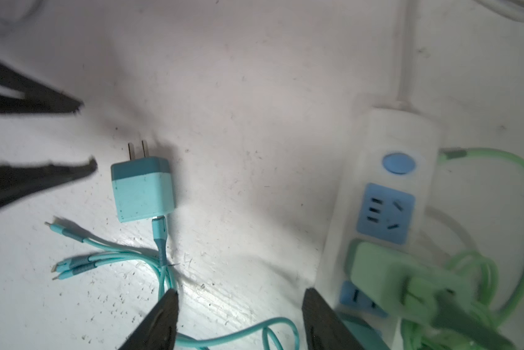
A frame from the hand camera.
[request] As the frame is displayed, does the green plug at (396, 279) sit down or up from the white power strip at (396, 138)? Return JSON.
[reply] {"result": "down"}
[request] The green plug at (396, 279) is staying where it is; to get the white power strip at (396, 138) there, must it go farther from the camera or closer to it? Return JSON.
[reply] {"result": "closer"}
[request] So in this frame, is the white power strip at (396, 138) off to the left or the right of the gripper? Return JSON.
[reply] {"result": "right"}
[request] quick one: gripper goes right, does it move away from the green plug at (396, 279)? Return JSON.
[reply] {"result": false}
